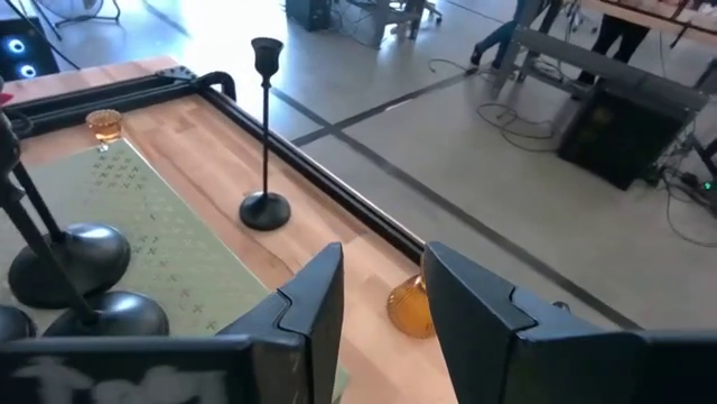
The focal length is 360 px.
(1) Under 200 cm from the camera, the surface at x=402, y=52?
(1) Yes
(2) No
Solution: (2) No
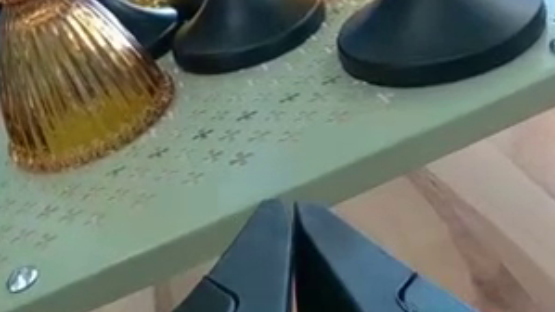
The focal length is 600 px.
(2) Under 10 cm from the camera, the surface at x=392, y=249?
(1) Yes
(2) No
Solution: (2) No
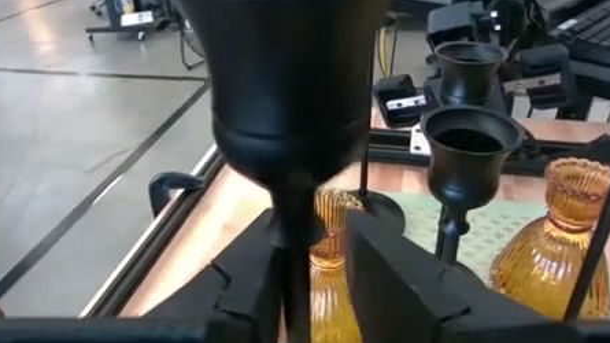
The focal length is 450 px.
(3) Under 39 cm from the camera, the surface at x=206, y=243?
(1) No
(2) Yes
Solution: (1) No
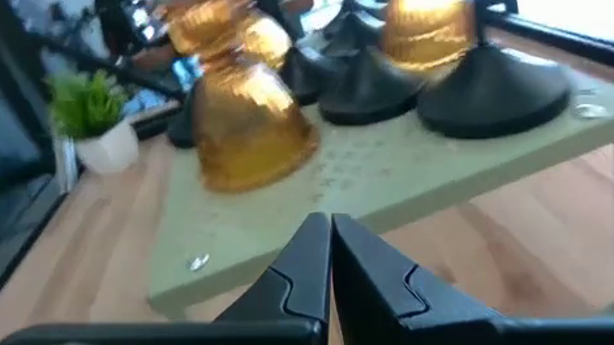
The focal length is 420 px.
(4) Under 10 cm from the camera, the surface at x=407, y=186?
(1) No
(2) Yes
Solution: (1) No
